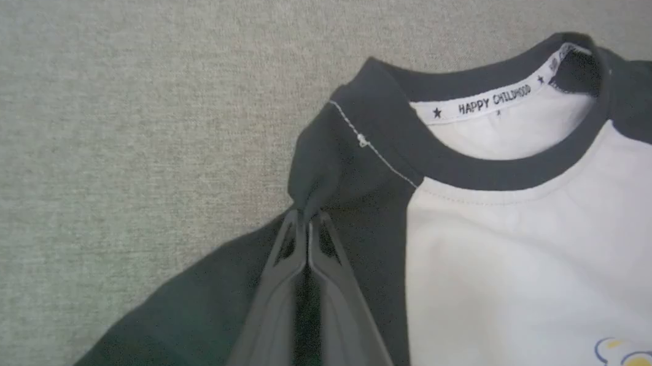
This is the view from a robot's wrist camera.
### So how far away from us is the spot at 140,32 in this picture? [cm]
13.3 centimetres.

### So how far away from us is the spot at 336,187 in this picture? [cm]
11.7 centimetres.

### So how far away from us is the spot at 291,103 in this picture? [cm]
13.3 centimetres.

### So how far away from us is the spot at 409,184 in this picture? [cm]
13.3 centimetres.

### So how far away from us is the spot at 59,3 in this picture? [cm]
13.1 centimetres.

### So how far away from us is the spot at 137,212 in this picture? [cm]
10.8 centimetres.

